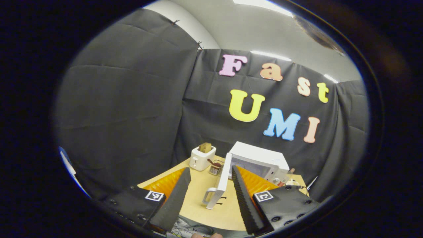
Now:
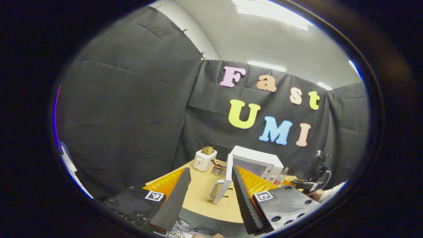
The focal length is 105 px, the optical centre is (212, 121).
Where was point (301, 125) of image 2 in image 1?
[310, 119]
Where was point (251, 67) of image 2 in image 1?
[254, 55]
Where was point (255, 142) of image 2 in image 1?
[259, 137]
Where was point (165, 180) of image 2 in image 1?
on the gripper
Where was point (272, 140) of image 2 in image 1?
[278, 135]
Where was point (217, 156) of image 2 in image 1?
[217, 154]
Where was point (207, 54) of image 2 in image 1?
[205, 44]
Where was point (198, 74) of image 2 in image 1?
[195, 64]
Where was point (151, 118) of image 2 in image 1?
[143, 114]
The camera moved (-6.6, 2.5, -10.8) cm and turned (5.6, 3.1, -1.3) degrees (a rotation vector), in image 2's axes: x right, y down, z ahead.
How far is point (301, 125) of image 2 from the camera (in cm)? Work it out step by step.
Same point in image 1: (310, 119)
Lens distortion: too large to triangulate
Depth ≈ 96.4 cm
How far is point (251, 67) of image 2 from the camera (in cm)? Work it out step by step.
Same point in image 1: (254, 55)
Lens distortion: too large to triangulate
Depth ≈ 118.0 cm
